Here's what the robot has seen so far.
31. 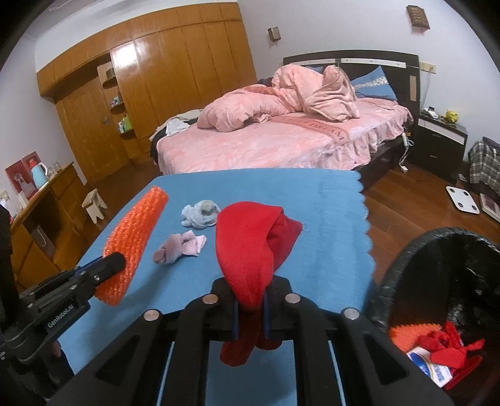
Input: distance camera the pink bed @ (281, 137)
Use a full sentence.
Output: Measured from the camera, the pink bed @ (281, 137) is 76.5 cm away.
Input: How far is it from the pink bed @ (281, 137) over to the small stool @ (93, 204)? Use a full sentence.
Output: A straight line from the pink bed @ (281, 137) to the small stool @ (93, 204) would be 187.8 cm long.
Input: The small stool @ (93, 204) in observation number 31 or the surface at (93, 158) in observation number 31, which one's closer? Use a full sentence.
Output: Of the surface at (93, 158) in observation number 31 and the small stool @ (93, 204) in observation number 31, the shallower in depth is the small stool @ (93, 204) in observation number 31.
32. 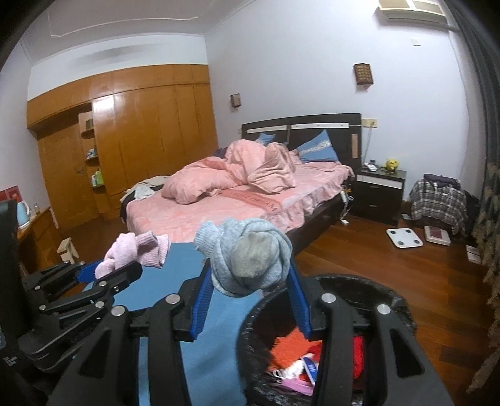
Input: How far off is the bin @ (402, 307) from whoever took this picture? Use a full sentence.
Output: The camera is separated from the bin @ (402, 307) by 25.5 cm.
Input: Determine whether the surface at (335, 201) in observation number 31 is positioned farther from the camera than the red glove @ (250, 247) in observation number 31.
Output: Yes.
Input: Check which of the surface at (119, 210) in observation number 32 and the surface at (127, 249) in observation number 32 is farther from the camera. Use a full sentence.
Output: Between the surface at (119, 210) in observation number 32 and the surface at (127, 249) in observation number 32, the object deeper in the scene is the surface at (119, 210) in observation number 32.
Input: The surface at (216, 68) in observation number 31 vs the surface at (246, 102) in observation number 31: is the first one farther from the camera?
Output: Yes.
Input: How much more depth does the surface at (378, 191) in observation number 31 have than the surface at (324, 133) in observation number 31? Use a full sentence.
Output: Along the viewing axis, the surface at (378, 191) in observation number 31 lies beyond the surface at (324, 133) in observation number 31 by 28.4 cm.
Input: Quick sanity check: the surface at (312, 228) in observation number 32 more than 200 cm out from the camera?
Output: No.
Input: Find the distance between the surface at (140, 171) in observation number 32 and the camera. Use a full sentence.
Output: The surface at (140, 171) in observation number 32 is at a depth of 285.7 cm.
